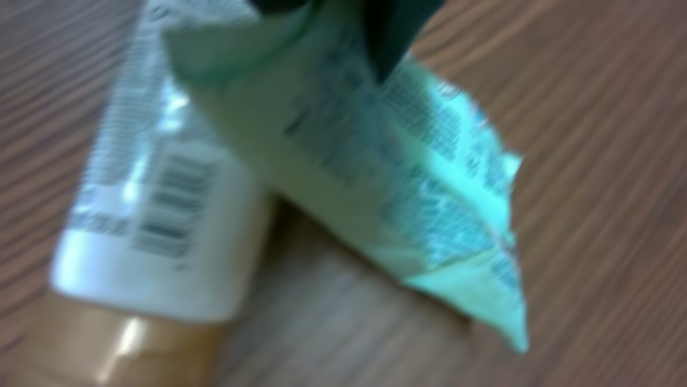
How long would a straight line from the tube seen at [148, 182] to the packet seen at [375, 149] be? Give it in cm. approximately 6.0 cm
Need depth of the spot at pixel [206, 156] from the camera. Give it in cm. approximately 9.7 cm
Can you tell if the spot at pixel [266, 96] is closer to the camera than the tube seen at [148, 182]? yes
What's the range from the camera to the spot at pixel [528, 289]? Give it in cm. approximately 14.9 cm
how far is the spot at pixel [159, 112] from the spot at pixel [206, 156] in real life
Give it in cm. approximately 1.8 cm
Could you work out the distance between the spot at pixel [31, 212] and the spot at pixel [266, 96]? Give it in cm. approximately 11.6 cm
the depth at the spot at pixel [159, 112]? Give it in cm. approximately 9.7 cm
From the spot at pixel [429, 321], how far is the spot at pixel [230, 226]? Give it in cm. approximately 8.9 cm
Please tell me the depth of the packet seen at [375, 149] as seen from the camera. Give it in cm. approximately 8.4 cm
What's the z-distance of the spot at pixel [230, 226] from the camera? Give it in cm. approximately 9.9 cm
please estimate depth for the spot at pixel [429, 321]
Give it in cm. approximately 14.0 cm
